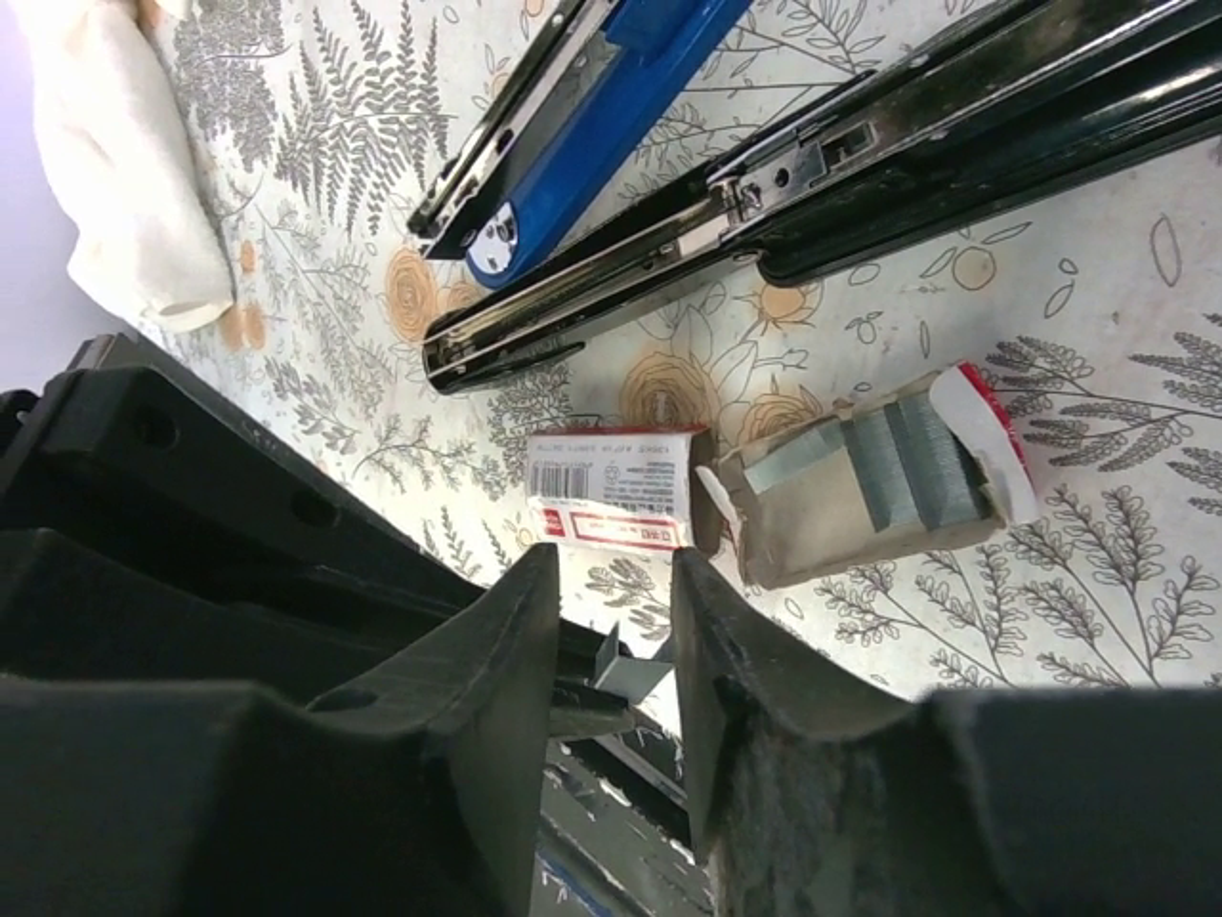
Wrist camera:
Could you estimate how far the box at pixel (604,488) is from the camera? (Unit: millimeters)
230 mm

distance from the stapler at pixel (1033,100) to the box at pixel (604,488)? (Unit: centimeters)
14.5 cm

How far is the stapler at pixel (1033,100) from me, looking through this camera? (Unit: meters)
0.129 m

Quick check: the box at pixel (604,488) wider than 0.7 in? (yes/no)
yes

